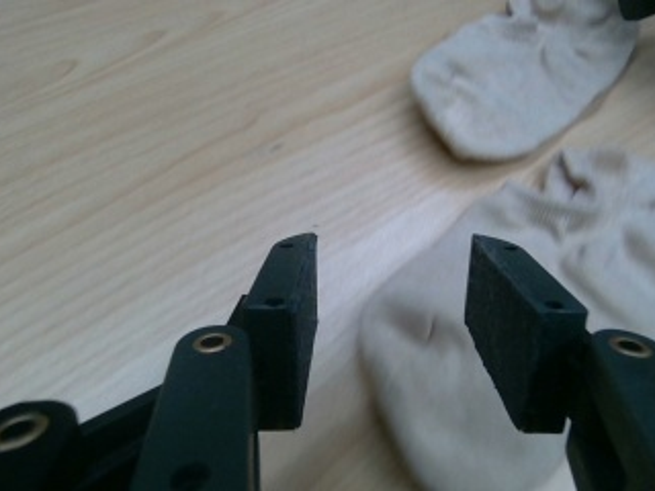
Query: What's the range from the camera to the point at (445,318)? Use cm. Format: JSON
Result: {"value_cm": 15.5}
Query: The point at (561,19) is how far from the camera? Use cm. Format: JSON
Result: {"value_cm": 27.3}
Query: Give the depth of the point at (387,142) relative to the camera. Use cm. Format: JSON
Result: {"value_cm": 20.9}
Query: Okay, the point at (437,404) versus the point at (203,336): which one's closer to the camera? Format: JSON
Result: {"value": "point at (203,336)"}
Query: In terms of distance to the camera, which is greater: the point at (3,404) or the point at (473,199)? Format: JSON
Result: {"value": "point at (473,199)"}
Query: Find the real distance, not the image one, between the point at (561,19) and the point at (387,142). Use cm. Format: JSON
Result: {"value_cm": 16.6}
Query: How far apart, point to point, are the point at (437,404) and the point at (3,404)? Use cm. Format: JSON
Result: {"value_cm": 13.3}
